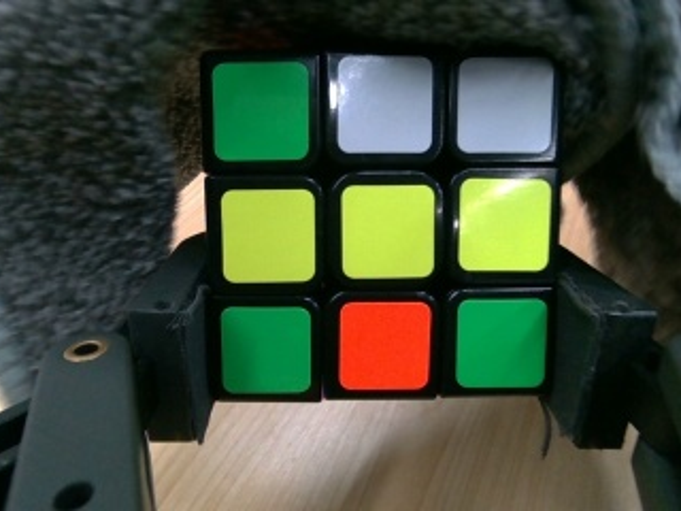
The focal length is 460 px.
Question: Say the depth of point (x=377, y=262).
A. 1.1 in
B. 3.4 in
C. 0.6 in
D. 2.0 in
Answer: B

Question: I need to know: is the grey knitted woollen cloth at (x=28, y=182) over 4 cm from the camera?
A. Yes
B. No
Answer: A

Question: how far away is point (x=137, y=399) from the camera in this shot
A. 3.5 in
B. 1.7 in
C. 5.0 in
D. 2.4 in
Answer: D

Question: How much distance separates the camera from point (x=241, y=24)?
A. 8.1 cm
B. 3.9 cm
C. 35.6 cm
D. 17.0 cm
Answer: A

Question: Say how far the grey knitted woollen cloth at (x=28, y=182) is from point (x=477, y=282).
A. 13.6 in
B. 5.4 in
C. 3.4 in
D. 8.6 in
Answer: C

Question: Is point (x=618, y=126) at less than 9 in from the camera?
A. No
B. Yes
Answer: B

